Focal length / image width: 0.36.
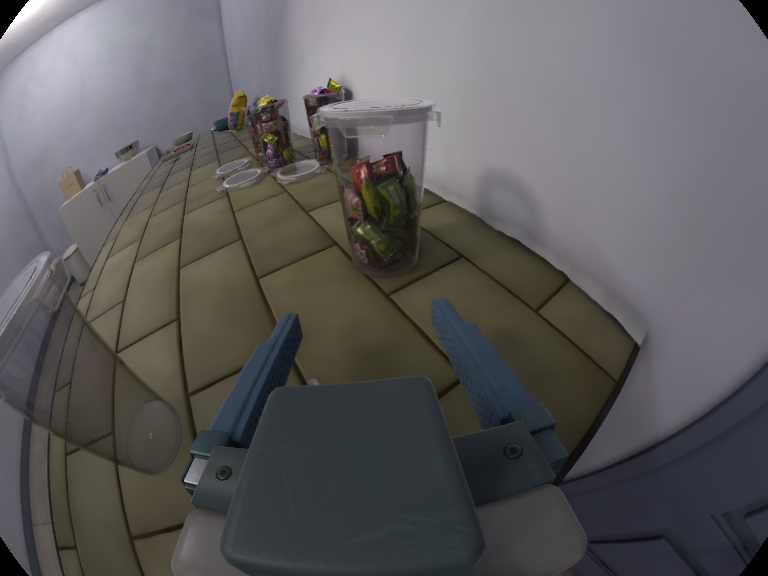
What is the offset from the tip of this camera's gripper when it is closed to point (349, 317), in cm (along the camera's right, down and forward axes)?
(-1.7, 0.6, 6.2)

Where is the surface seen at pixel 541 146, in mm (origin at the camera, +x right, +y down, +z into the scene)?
(156, -140, 217)

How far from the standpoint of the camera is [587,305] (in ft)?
0.727

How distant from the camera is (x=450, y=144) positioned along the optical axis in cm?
32.0

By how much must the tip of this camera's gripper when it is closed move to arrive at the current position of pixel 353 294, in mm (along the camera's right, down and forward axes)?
(-16, -13, 81)

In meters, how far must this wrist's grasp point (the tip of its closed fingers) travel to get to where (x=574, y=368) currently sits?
0.170

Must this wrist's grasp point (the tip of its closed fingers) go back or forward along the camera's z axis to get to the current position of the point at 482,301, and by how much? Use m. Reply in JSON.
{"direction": "forward", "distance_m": 0.067}

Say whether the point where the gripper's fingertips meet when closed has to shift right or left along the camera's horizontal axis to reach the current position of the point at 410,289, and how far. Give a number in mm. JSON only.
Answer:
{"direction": "right", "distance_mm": 35}

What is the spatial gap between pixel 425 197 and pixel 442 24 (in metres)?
0.247

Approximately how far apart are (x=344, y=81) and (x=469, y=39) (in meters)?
0.323

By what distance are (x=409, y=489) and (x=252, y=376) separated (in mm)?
94

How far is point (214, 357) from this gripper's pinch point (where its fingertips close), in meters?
0.144

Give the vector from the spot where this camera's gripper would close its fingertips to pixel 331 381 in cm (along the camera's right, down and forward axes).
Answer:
(-2.6, 4.8, 2.0)

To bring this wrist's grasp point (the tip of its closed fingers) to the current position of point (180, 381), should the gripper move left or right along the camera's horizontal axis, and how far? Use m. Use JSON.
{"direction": "left", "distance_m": 0.163}

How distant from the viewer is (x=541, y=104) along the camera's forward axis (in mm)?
192

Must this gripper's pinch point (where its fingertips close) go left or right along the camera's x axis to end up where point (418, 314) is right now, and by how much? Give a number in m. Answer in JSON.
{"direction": "right", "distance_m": 0.040}

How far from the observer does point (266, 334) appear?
218mm

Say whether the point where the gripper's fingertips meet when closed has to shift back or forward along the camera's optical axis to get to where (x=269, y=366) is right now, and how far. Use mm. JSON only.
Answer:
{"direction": "back", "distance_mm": 58}

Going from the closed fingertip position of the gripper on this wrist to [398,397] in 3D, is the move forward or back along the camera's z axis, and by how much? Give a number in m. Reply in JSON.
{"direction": "back", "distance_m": 0.124}

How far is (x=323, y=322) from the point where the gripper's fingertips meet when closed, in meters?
0.072
